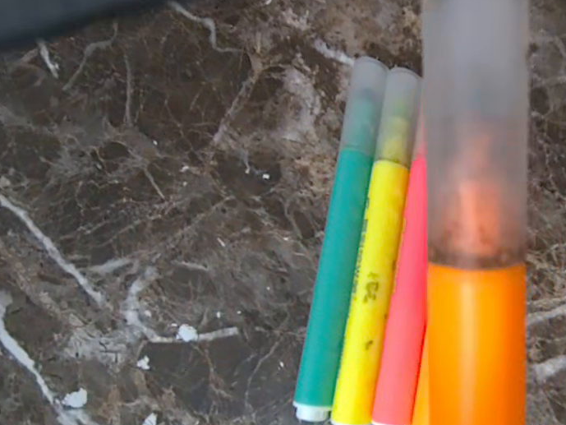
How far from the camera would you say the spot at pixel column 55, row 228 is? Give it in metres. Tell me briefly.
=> Looks like 0.305 m.
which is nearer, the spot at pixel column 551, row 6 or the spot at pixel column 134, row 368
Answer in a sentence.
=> The spot at pixel column 551, row 6 is closer to the camera.
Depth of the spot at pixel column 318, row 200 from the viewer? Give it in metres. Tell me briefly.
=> About 0.241 m from the camera.
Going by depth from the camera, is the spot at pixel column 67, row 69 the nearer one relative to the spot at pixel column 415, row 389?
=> no
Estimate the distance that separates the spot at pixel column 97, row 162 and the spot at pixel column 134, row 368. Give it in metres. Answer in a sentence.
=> It's about 0.092 m.
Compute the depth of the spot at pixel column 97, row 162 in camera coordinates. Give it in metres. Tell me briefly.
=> Close to 0.302 m.
